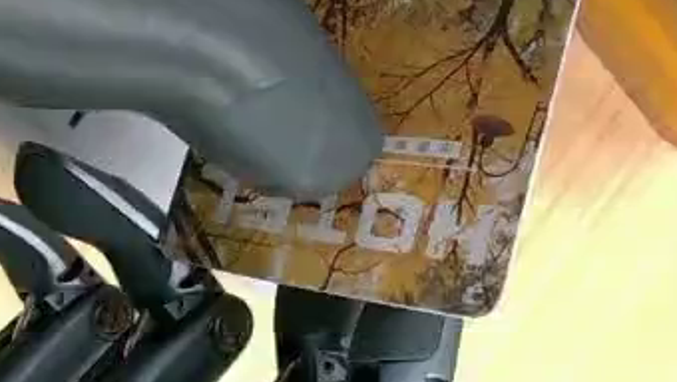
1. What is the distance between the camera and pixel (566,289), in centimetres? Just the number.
29
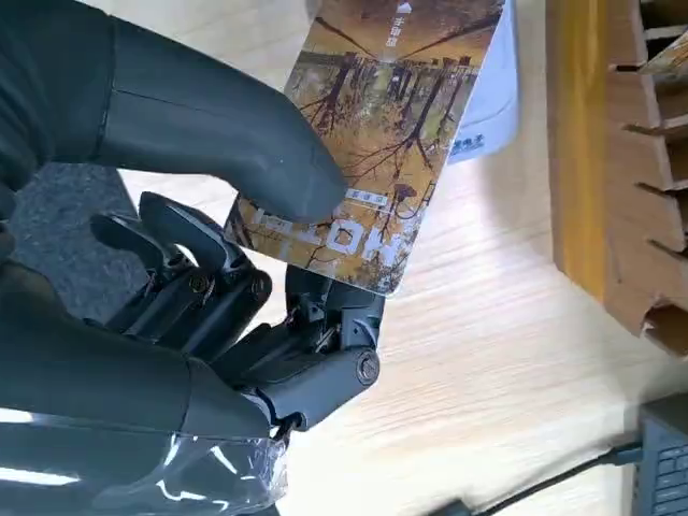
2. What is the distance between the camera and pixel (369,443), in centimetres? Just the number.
36
